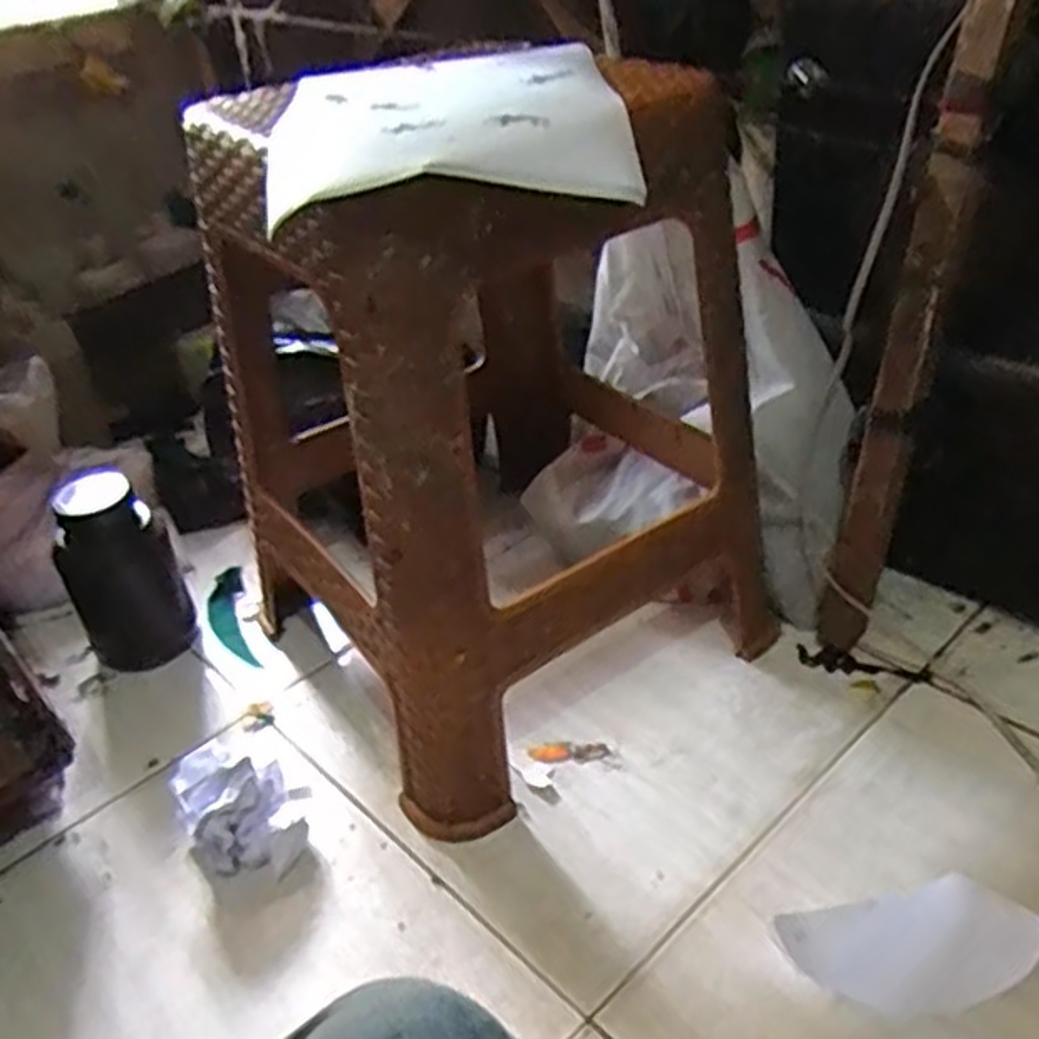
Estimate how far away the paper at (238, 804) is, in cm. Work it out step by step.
Endpoints: (173, 796), (308, 796)
True span ≈ 10.1 cm
Apparent span = 308 - 173 = 135 px
Focal length ≈ 980 px
Distance from the camera = focal length * true span / apparent span = 980 * 10.1 / 135 = 73.3 cm
